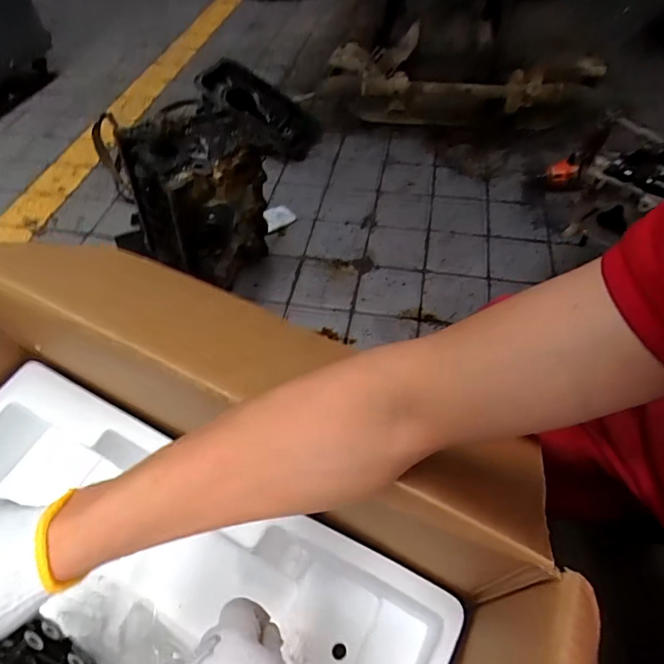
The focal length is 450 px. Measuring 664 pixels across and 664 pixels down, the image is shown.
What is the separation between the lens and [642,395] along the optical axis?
24.0 centimetres

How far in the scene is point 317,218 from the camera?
124.8 cm

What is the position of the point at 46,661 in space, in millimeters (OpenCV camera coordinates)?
(-277, 320, 433)

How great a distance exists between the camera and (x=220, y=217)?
0.878 meters

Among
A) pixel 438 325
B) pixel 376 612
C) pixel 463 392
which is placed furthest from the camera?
pixel 438 325

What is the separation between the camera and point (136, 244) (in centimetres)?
123.7

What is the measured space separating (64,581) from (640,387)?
352 millimetres

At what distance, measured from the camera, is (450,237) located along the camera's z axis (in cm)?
116.1

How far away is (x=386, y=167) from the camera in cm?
137.9

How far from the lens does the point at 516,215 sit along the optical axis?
1213mm

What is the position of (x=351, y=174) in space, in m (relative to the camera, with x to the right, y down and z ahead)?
(0.059, -0.484, 1.363)

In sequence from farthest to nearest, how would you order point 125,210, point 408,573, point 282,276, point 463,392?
point 125,210 → point 282,276 → point 408,573 → point 463,392

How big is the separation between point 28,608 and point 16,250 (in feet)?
1.333

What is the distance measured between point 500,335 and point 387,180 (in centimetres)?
117.1

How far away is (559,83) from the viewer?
4.282 ft

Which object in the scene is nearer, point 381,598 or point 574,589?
point 574,589

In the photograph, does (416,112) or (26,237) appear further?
(416,112)

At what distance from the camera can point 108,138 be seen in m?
0.953

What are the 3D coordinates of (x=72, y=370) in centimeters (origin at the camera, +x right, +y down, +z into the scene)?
(-39.2, 5.7, 67.2)

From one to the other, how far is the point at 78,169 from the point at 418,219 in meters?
1.108

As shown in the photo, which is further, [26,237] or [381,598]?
[26,237]

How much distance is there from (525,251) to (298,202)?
66.3cm

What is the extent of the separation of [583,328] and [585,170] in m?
0.634
